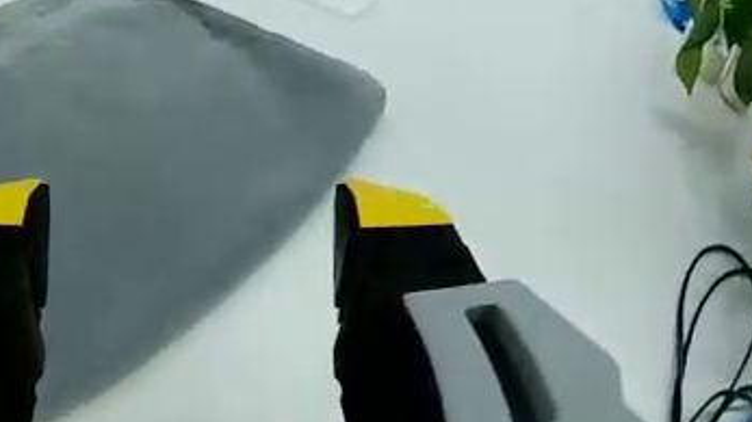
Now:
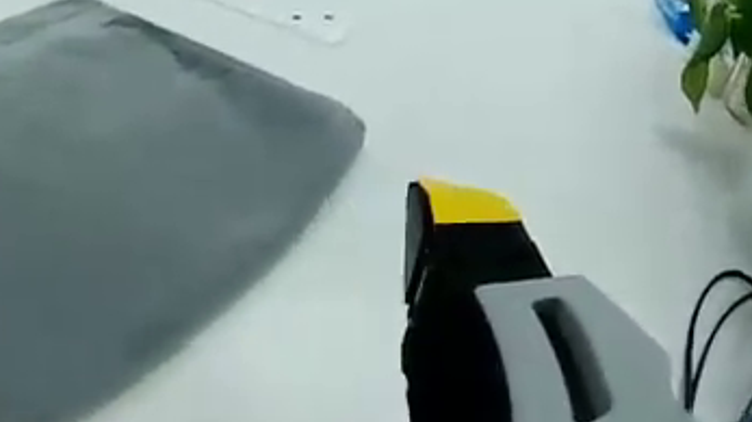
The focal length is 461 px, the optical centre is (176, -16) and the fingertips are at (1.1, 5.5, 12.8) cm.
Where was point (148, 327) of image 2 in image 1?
[180, 289]
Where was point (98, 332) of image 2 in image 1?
[137, 293]
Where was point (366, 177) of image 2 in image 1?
[386, 142]
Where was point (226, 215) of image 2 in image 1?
[256, 179]
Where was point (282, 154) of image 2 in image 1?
[308, 120]
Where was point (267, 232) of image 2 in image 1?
[294, 195]
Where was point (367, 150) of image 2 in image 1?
[387, 116]
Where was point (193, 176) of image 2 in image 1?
[227, 140]
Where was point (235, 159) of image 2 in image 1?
[265, 123]
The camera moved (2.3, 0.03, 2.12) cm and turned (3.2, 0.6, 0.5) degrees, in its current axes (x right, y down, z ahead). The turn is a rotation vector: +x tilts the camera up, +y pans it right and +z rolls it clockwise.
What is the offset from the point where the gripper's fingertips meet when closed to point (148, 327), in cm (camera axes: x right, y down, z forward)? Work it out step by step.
In image 1: (180, 289)
Lens distortion: too large to triangulate
Estimated depth ≈ 18.1 cm
Right of the camera ≈ -1.4 cm
Down from the camera ≈ 17.1 cm
Offset = (right, down, depth) - fingertips = (-1.4, 17.1, 18.1) - (1.1, 5.5, 12.8) = (-2.5, 11.6, 5.3) cm
Between the fingers? no
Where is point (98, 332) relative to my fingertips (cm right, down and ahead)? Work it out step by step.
In image 1: (137, 293)
Lens distortion: too large to triangulate
Estimated depth ≈ 17.9 cm
Right of the camera ≈ -3.9 cm
Down from the camera ≈ 17.5 cm
Offset = (right, down, depth) - fingertips = (-3.9, 17.5, 17.9) - (1.1, 5.5, 12.8) = (-5.0, 12.0, 5.1) cm
Between the fingers? no
